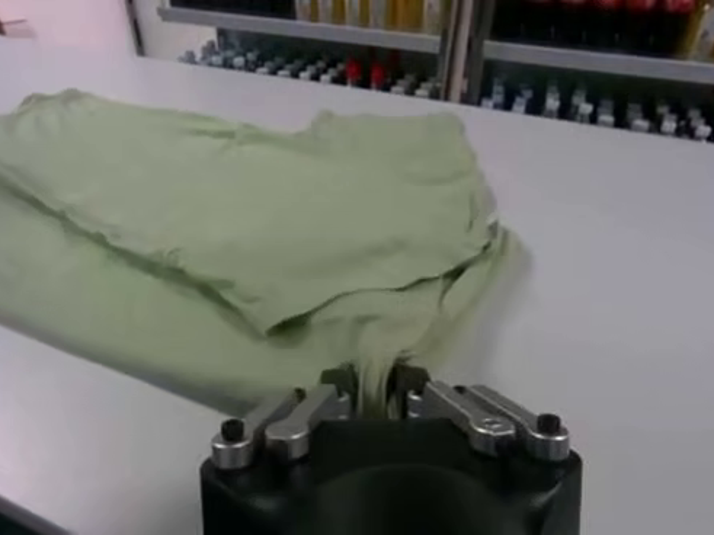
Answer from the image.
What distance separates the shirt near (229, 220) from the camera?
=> 403mm.
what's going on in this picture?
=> a robot gripper is pinching a piece of green fabric, possibly a garment, that's lying on a pale counter with shelves of bottles behind it.
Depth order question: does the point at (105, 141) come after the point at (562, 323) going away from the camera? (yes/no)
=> Yes.
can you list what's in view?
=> green cloth, black and silver gripper, pale counter, shelves, bottles
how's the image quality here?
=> it's a bit soft and grainy, but bright enough to make things out.
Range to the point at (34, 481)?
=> 228mm.
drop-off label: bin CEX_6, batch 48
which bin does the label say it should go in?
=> it should go in bin CEX_6.
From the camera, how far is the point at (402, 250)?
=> 369mm.
